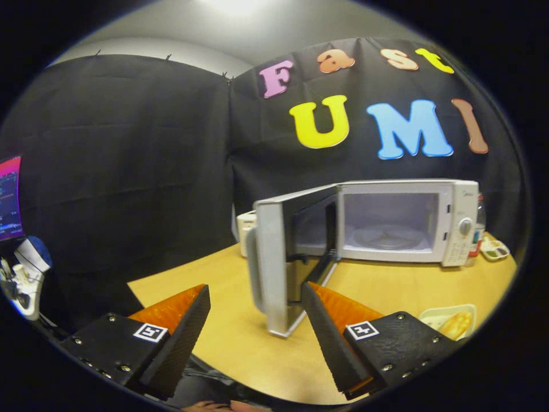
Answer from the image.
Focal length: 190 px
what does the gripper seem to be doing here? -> It seems to be opening or closing the microwave door.
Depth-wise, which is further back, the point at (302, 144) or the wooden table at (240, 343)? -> point at (302, 144)
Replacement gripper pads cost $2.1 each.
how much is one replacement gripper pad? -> $2.1
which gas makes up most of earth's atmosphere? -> nitrogen
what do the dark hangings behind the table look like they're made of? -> black fabric
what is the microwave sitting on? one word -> table
